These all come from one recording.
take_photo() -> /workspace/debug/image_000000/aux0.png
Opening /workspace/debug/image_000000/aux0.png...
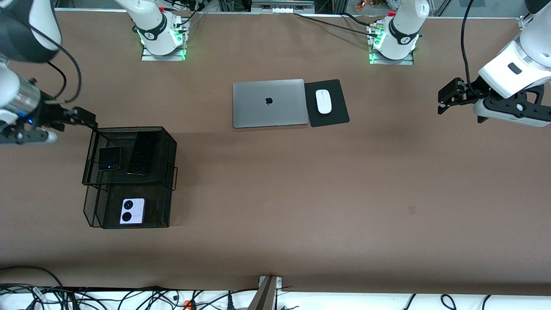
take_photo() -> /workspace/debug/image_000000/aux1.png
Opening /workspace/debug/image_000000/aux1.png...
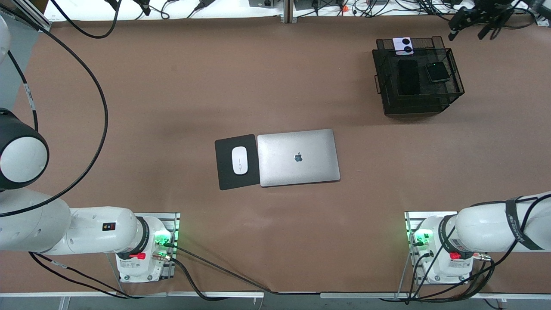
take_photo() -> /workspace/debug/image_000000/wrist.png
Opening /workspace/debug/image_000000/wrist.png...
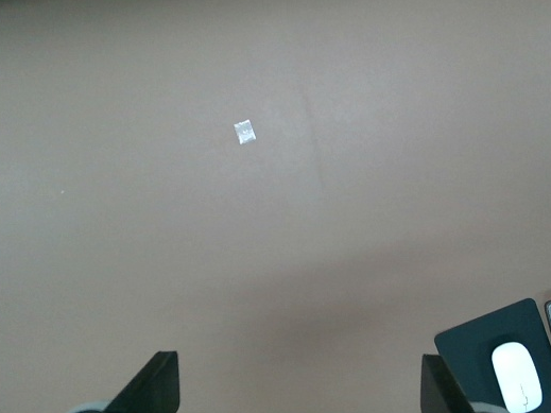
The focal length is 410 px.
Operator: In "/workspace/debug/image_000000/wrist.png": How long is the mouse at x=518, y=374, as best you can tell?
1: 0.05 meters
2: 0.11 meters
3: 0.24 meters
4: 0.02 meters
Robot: 2
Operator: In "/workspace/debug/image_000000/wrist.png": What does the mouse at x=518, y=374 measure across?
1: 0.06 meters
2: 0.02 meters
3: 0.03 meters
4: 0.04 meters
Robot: 1
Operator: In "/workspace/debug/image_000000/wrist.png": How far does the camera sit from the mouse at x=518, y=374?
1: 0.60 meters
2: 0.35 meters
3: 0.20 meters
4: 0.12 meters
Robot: 1
